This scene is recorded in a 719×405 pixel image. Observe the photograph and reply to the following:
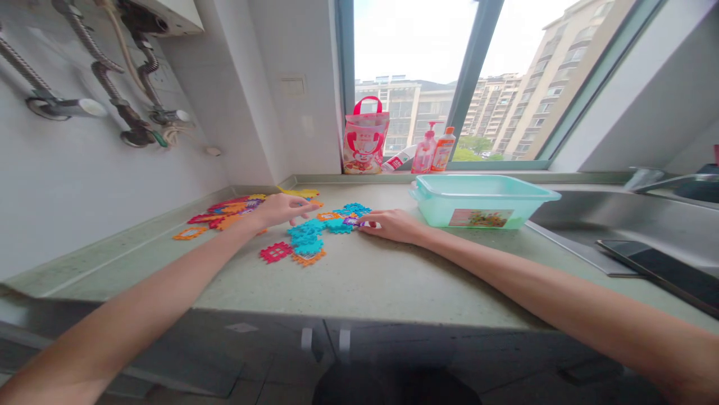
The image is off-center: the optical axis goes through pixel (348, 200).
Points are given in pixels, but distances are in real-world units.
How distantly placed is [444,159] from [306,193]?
1.882ft

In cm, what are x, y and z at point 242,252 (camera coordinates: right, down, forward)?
(-21.0, 13.6, 34.4)

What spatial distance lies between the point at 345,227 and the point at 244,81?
1.835ft

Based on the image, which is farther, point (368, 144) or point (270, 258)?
point (368, 144)

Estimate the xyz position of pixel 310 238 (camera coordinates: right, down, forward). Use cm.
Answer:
(-7.9, 10.6, 36.6)

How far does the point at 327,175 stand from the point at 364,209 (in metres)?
0.34

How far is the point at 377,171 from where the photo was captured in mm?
734

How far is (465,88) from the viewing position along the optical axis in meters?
0.63

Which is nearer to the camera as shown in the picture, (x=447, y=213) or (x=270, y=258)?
(x=270, y=258)

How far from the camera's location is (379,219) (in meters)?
0.36

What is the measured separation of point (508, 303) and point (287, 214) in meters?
0.39

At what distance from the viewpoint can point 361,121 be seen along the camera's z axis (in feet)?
2.12

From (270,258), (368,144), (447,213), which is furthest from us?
(368,144)

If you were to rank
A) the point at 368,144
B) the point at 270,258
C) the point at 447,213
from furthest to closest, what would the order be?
the point at 368,144, the point at 447,213, the point at 270,258

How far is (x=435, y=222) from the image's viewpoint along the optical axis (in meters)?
0.41

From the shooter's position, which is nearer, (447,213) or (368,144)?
(447,213)

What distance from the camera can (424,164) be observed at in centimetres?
71.1

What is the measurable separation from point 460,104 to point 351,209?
0.68m

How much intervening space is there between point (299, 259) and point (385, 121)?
0.65m

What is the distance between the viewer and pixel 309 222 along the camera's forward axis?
42.6 centimetres

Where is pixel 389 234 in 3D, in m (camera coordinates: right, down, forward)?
(0.085, 0.094, 0.356)

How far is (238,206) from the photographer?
1.639 feet

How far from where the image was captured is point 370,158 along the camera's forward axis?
0.66 m
